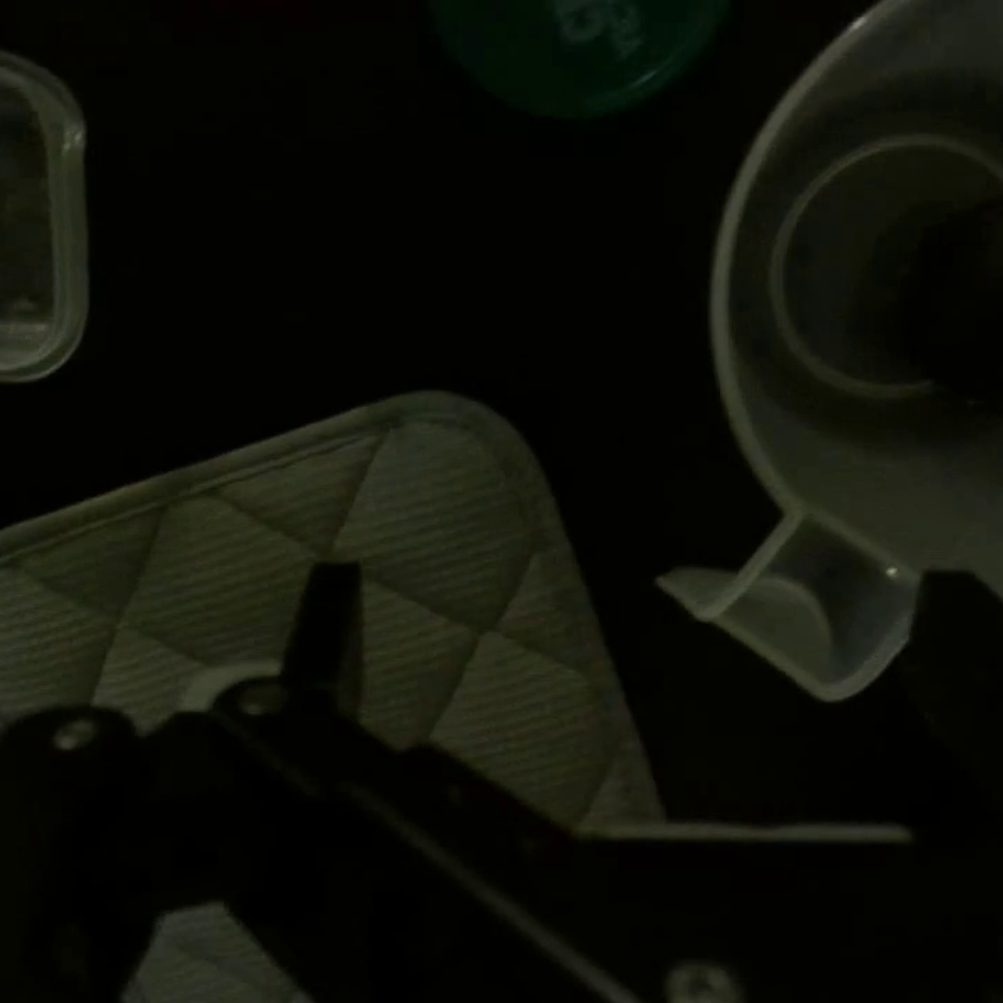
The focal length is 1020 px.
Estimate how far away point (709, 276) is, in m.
0.294
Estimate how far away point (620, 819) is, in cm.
33.5
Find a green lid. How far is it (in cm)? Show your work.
Location: (573, 57)
Opposite edges: (454, 59), (693, 59)
Size in pixels = 693 - 454 = 239 px
True size: about 6.6 cm
Depth = focal length * true size / size in pixels = 1020 * 6.6 / 239 = 28.2 cm
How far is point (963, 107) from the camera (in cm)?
27.2
